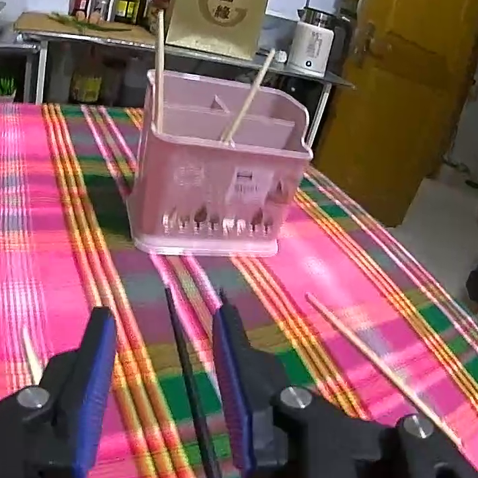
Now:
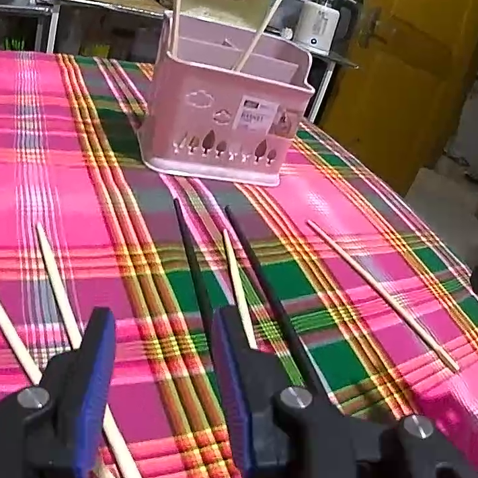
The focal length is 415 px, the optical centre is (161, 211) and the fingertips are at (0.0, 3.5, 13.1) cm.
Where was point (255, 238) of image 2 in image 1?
[252, 326]
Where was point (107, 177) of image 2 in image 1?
[94, 265]
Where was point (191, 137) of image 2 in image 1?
[182, 214]
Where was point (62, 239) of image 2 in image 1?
[48, 345]
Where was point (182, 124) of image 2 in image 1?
[171, 202]
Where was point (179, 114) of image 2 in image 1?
[168, 193]
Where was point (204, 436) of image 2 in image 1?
out of view
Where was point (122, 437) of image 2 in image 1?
out of view
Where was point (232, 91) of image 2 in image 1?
[224, 164]
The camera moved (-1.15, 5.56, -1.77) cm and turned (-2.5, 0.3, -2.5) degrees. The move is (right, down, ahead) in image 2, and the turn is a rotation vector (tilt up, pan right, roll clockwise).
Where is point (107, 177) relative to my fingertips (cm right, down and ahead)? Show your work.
Match in image 1: (94, 265)
Lens distortion: small
Without the rotation = (94, 265) rotated by (2.5, -0.3, 2.5) degrees = (90, 244)
Disparity in y = 244 - 177 = 67 px
Pixels from centre = 244 - 211 = 33 px
Depth = (focal length × move down - pixels from centre × move ahead) / disparity = (415 × 5.56 - 33 × (-1.77)) / 67 = (2307.4 - (-58.41)) / 67 = 2365.81 / 67 = 35.3 cm
Right of the camera = (x - centre x) × depth / focal length = (107 - 161) × 35.3 / 415 = -4.6 cm
Down from the camera = (y - centre y) × depth / focal length = (177 - 211) × 35.3 / 415 = -2.9 cm
From the fingertips = (right, down, depth) - fingertips = (-4.6, -2.9, 35.3) - (0.0, 3.5, 13.1) = (-4.6, -6.4, 22.2) cm
Would closing now pinch that exact spot? no
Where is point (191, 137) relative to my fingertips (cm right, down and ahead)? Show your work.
Match in image 1: (182, 214)
Lens distortion: small
Without the rotation = (182, 214) rotated by (2.5, -0.3, 2.5) degrees = (180, 197)
Disparity in y = 197 - 137 = 60 px
Pixels from centre = 197 - 211 = -14 px
Depth = (focal length × move down - pixels from centre × move ahead) / disparity = (415 × 5.56 - (-14) × (-1.77)) / 60 = (2307.4 - 24.78) / 60 = 2282.62 / 60 = 38.0 cm
Right of the camera = (x - centre x) × depth / focal length = (191 - 161) × 38.0 / 415 = 2.7 cm
Down from the camera = (y - centre y) × depth / focal length = (137 - 211) × 38.0 / 415 = -6.8 cm
From the fingertips = (right, down, depth) - fingertips = (2.7, -6.8, 38.0) - (0.0, 3.5, 13.1) = (2.7, -10.3, 24.9) cm
Would closing now pinch that exact spot? no
